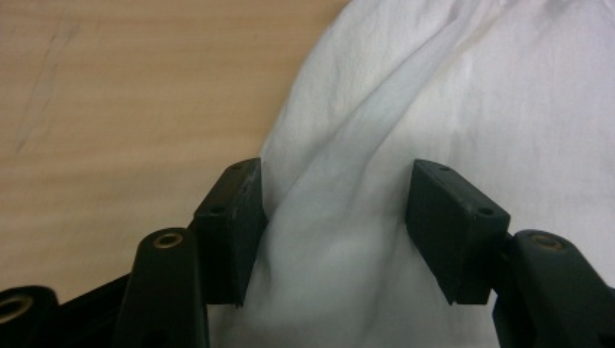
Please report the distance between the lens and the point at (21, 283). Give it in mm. ~103 millimetres
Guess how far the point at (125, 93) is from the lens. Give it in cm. ~14.2 centimetres
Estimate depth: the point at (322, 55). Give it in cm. ~14.1 centimetres
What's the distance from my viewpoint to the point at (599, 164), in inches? ~4.7 inches
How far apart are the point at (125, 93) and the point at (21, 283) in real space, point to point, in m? ~0.083 metres
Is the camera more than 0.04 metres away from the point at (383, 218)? yes
